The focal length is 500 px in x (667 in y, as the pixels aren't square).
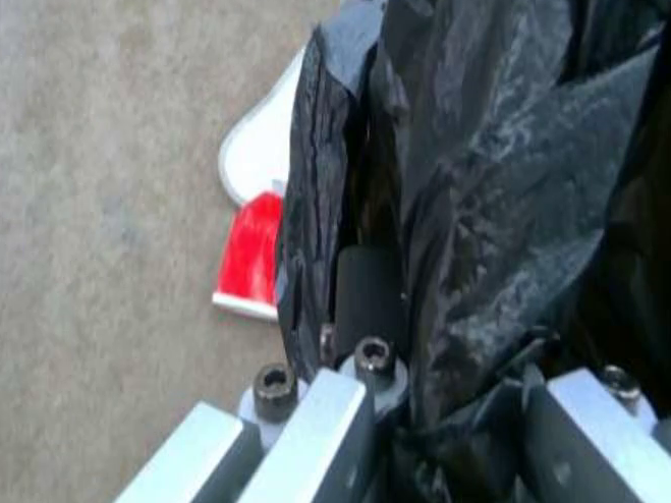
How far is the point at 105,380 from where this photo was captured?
18.25 inches

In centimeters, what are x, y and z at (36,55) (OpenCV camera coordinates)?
(-39.0, -19.3, 65.8)

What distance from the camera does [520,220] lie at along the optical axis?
8.3cm

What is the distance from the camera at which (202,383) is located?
18.40 inches

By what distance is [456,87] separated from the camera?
0.09m

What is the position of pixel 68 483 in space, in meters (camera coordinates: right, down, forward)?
(-0.219, 0.143, 0.421)

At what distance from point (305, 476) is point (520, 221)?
0.05 meters

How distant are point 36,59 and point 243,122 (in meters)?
0.30

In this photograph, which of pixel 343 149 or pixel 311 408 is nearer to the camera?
pixel 311 408

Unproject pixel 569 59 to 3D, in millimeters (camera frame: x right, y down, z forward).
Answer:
(41, -25, 83)

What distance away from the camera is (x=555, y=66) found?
83mm

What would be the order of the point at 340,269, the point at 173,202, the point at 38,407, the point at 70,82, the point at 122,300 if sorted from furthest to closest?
1. the point at 70,82
2. the point at 173,202
3. the point at 122,300
4. the point at 38,407
5. the point at 340,269

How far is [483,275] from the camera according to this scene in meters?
0.08

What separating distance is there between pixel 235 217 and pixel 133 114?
21.3 centimetres

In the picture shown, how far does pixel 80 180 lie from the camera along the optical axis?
56.8 cm

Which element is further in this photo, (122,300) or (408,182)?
(122,300)

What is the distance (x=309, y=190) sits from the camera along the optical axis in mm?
130

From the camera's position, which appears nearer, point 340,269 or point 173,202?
point 340,269

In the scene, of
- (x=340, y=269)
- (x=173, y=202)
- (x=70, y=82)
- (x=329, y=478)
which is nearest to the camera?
(x=329, y=478)

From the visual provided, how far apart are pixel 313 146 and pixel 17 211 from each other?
1.744ft

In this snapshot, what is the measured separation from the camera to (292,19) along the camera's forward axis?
0.74 meters

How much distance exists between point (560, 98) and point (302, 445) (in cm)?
6.0

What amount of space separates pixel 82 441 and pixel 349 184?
409 millimetres
